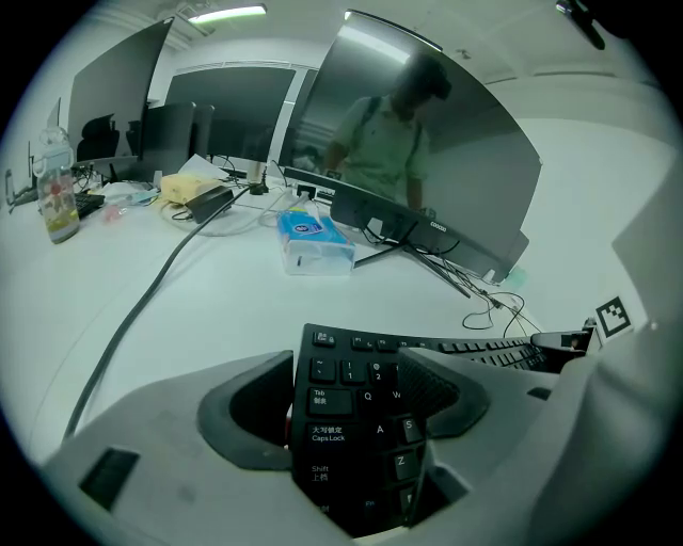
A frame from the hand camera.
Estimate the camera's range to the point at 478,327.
0.250 m
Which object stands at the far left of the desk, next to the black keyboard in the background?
A clear drinking bottle stands next to the black keyboard.
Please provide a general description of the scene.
The photo shows a white office desk with several dark monitors, a number of cables and various small items on it. The jaws of a gripper are in the foreground, above a black keyboard. A person is reflected in the large monitor on the right.
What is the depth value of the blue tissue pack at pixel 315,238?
0.199 m
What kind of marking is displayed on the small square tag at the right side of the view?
A black-and-white fiducial marker pattern.
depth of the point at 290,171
0.218 m
